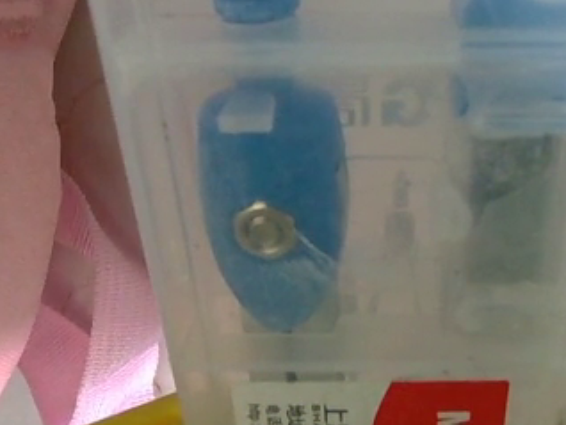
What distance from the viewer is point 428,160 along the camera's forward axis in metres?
0.06

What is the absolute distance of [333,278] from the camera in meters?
0.07

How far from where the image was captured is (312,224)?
66mm

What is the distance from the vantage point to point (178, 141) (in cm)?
6.5

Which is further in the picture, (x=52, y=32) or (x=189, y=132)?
(x=52, y=32)

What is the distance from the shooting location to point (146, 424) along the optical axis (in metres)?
0.08

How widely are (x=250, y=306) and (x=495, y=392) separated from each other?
1.05 inches

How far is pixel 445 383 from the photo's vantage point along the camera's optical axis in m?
0.07

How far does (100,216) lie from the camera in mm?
176

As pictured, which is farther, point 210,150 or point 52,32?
point 52,32

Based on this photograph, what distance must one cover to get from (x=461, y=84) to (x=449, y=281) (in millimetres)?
19

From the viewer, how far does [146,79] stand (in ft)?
0.21

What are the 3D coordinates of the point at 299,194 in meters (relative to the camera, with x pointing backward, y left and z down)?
(-0.065, -0.002, -0.002)

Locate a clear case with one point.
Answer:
(381, 72)

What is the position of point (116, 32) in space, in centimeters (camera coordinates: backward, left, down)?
(-6.2, 1.4, -1.6)

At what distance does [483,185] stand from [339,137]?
1.4 cm
